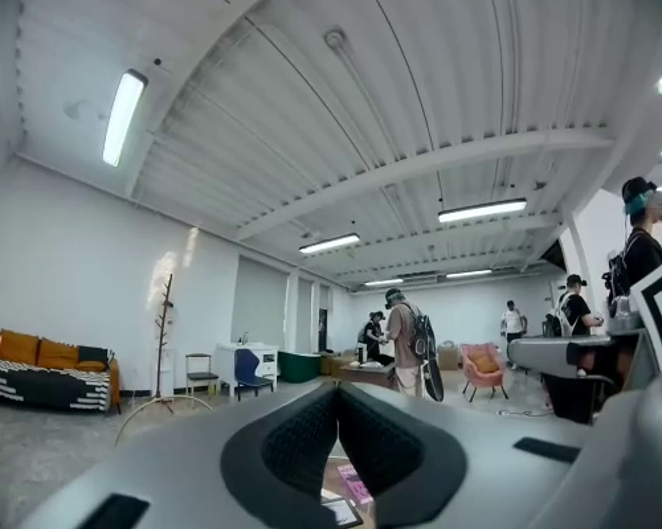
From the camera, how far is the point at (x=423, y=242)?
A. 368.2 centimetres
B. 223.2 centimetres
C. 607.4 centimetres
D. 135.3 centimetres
A

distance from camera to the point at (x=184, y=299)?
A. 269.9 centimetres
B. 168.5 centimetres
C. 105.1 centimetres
A

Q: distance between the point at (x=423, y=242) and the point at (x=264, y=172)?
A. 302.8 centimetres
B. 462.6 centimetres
A

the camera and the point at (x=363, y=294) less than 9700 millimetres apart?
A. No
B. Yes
B

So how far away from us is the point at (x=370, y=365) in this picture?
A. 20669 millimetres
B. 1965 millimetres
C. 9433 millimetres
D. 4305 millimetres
B

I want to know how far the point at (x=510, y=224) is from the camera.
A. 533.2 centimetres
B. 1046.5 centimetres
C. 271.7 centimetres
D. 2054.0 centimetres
C

